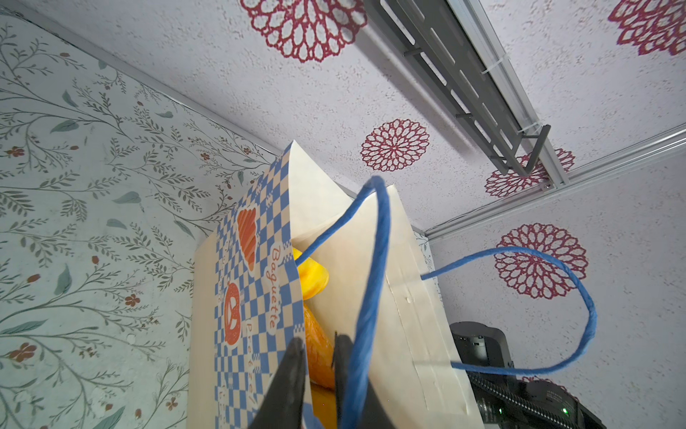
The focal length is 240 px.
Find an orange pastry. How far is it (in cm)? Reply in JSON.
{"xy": [246, 215], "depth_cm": 23.0}
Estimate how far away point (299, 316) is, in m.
0.141
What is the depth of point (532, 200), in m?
0.726
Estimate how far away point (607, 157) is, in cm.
62.0
